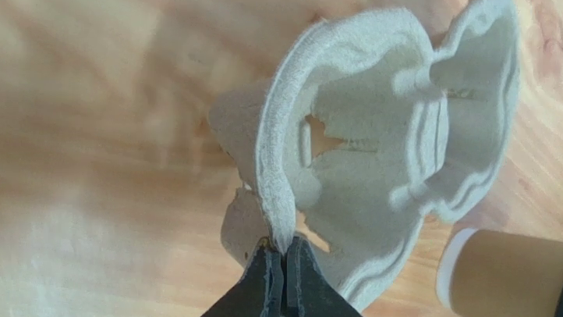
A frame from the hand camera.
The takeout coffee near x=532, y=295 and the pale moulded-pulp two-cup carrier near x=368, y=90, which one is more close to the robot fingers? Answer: the pale moulded-pulp two-cup carrier
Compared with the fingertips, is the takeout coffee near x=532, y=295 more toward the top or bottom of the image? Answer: bottom
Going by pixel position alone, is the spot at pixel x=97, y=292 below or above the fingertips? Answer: below
